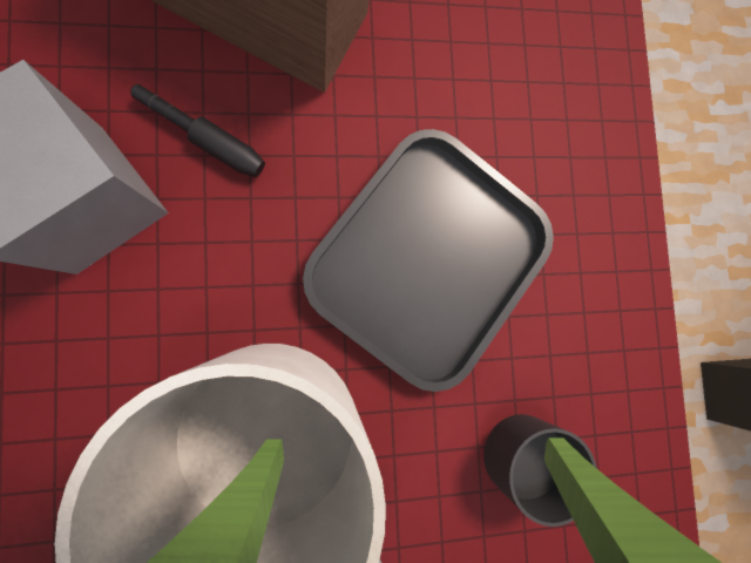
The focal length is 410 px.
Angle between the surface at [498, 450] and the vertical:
1°
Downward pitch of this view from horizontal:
81°
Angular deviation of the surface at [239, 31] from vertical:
0°
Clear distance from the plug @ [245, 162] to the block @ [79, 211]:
1.8 cm
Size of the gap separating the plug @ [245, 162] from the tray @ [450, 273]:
4.0 cm
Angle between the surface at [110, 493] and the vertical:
0°
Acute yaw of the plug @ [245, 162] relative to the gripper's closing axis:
32°
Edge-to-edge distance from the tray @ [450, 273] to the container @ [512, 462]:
2.9 cm
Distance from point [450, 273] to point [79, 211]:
14.3 cm
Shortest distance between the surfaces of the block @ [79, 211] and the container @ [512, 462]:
17.3 cm
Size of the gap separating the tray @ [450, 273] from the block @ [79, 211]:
6.3 cm
